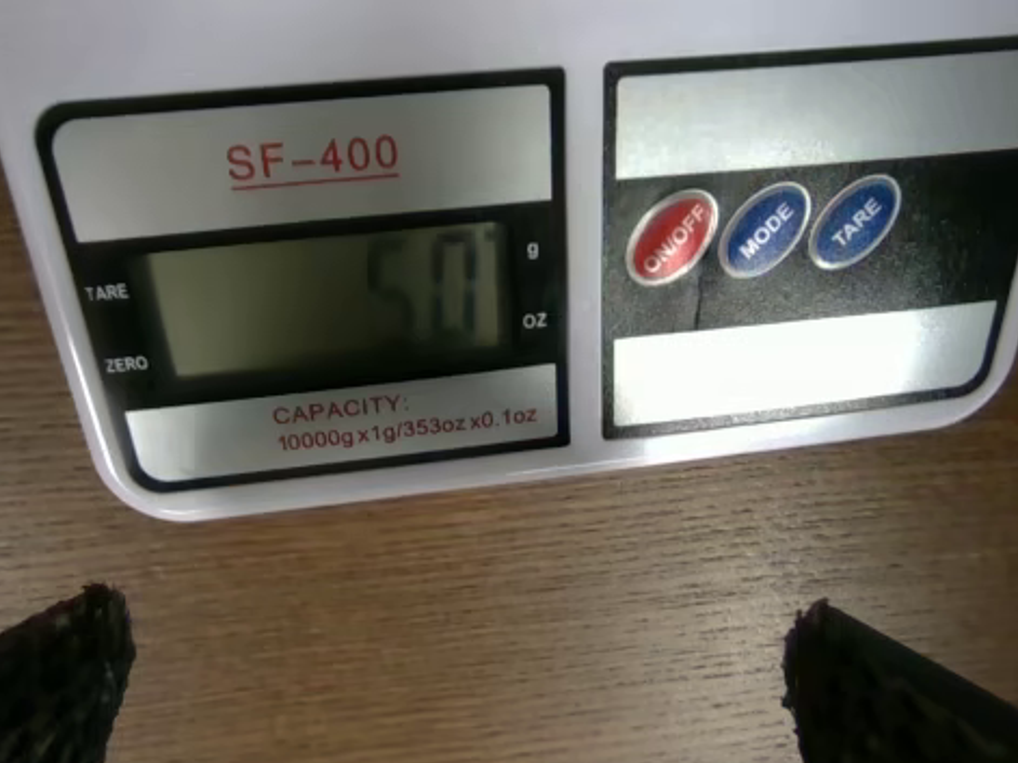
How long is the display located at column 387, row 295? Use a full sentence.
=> The estimate for the length of the display located at column 387, row 295 is 49 millimeters.
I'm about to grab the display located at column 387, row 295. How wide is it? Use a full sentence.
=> A grasp on the display located at column 387, row 295 requires a jaw opening of about 17 millimeters.
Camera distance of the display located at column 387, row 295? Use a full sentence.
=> The z-distance from the camera to the display located at column 387, row 295 is 101 millimeters.
